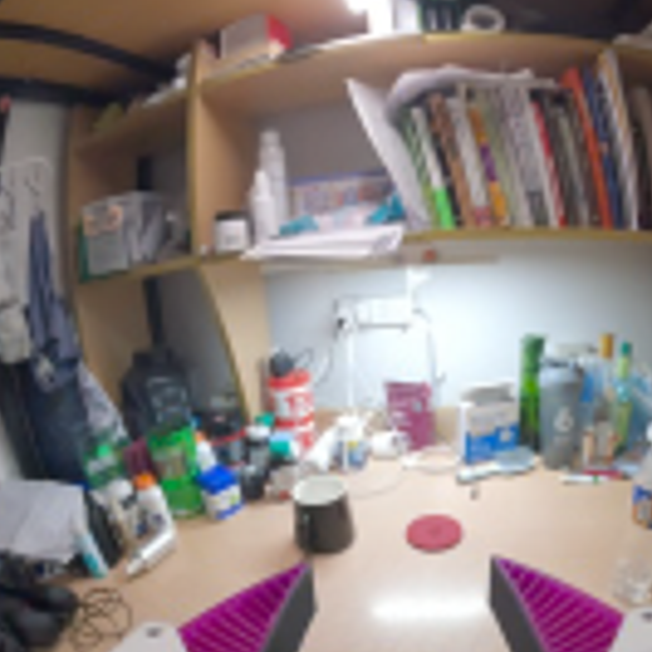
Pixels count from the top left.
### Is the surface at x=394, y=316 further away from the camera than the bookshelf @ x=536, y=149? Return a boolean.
true

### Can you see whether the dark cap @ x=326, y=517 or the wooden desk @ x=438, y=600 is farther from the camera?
dark cap

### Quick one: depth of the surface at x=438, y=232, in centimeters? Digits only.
66.1

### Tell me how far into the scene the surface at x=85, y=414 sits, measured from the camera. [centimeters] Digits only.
79.6

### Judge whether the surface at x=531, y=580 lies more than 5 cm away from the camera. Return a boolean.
true

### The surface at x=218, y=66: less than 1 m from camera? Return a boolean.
true

